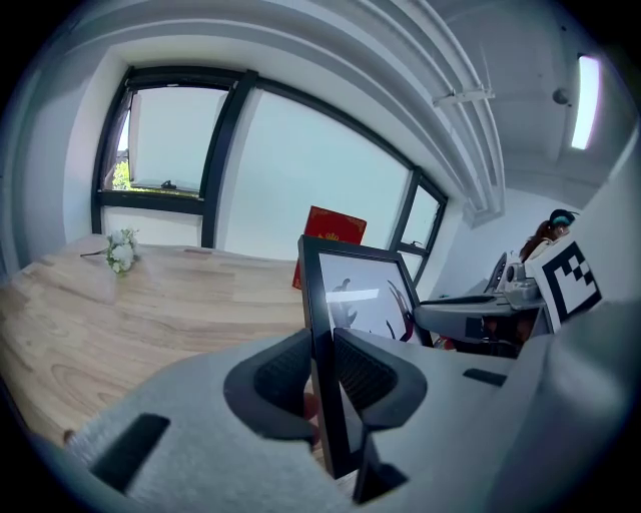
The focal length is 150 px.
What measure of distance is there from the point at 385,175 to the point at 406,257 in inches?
40.39

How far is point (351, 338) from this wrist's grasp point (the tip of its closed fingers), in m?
0.02

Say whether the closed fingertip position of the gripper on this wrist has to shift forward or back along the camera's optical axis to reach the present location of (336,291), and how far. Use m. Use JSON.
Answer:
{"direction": "forward", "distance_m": 0.021}

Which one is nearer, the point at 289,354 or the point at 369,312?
the point at 289,354

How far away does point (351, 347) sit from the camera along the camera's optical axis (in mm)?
85

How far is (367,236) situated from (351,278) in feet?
4.45

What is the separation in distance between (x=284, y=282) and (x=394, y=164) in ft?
4.87

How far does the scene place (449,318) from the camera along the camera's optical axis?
109mm

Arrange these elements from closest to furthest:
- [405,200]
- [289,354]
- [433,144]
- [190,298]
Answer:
1. [289,354]
2. [190,298]
3. [433,144]
4. [405,200]

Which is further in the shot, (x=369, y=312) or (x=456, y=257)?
(x=456, y=257)

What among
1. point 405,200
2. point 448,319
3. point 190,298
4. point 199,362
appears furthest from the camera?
point 405,200

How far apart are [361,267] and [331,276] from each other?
36mm

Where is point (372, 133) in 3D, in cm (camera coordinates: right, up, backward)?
(42.5, 99.1, -100.3)

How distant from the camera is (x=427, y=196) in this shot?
1.58m

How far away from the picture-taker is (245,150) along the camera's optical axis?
0.78 metres

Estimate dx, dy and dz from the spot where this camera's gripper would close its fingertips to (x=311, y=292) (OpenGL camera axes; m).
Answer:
(-0.015, 0.023, -0.011)

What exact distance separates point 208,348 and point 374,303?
0.28 meters

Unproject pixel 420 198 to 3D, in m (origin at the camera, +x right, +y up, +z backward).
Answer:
(1.185, 0.664, -1.538)

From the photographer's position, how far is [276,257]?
1.12m

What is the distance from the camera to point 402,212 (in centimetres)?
144.9

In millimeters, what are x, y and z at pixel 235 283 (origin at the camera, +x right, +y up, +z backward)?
(-257, -86, -423)

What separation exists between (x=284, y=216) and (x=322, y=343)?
1022mm

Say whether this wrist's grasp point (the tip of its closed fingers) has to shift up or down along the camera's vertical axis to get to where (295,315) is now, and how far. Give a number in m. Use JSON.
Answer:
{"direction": "down", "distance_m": 0.101}

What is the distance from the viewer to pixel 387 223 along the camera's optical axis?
4.814 feet

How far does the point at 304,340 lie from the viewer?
0.10 metres

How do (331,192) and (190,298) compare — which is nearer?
(190,298)

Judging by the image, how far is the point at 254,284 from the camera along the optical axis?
448mm
